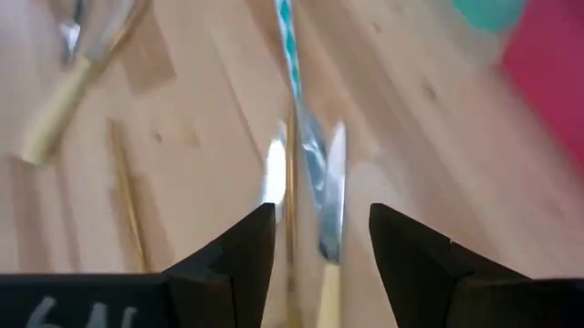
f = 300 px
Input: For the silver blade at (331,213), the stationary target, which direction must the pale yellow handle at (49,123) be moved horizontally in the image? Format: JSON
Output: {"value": "right"}
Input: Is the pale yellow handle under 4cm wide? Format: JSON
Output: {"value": true}
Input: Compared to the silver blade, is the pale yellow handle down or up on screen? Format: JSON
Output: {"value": "up"}
